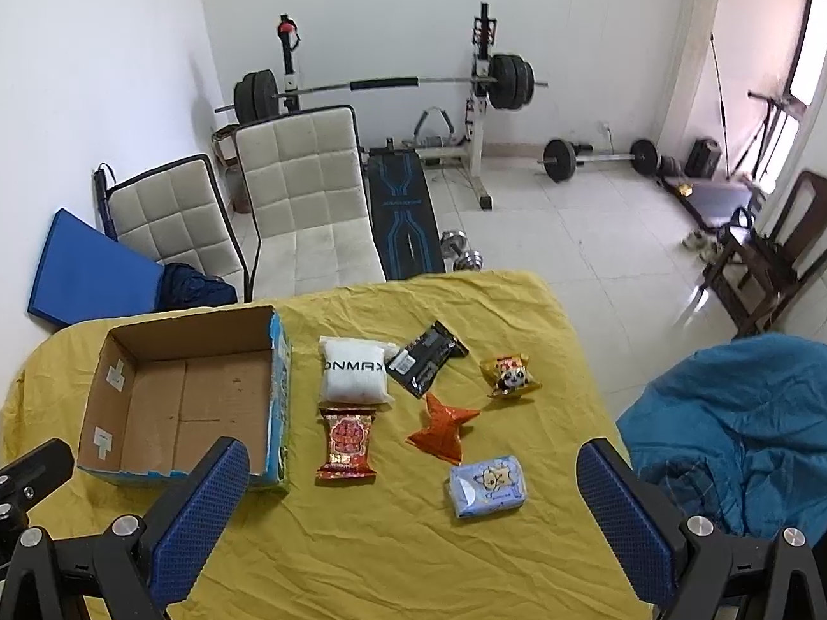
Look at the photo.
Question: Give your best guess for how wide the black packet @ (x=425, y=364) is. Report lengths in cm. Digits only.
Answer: 7.1

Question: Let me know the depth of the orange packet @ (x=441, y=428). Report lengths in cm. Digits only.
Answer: 52.9

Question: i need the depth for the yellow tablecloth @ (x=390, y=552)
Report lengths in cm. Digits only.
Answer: 46.2

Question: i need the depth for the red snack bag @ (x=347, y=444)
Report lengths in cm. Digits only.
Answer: 53.8

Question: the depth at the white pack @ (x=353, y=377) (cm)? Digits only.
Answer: 57.7

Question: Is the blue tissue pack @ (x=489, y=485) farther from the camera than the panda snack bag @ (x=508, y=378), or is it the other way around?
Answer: panda snack bag

